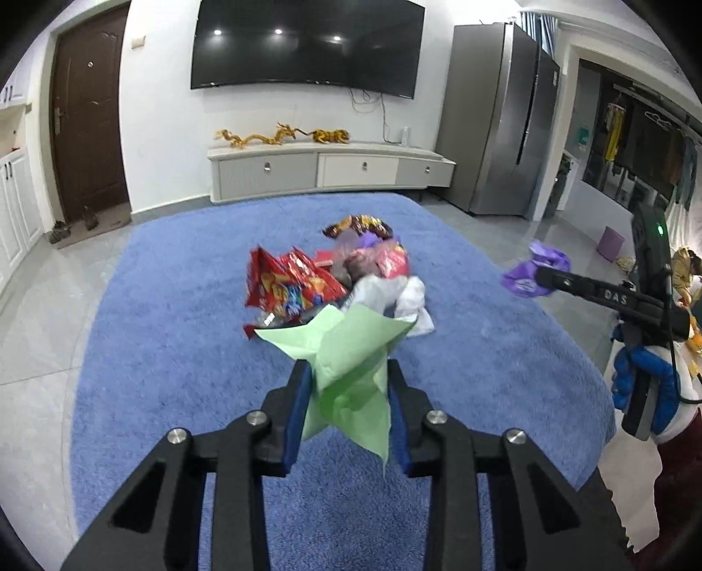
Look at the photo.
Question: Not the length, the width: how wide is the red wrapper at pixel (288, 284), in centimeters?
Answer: 8.2 centimeters

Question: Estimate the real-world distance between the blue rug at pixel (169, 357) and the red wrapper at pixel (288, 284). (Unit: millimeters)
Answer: 137 millimeters

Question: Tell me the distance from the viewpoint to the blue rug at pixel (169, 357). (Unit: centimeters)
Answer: 20.9 centimeters

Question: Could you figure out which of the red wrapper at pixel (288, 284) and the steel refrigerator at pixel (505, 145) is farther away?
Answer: the steel refrigerator

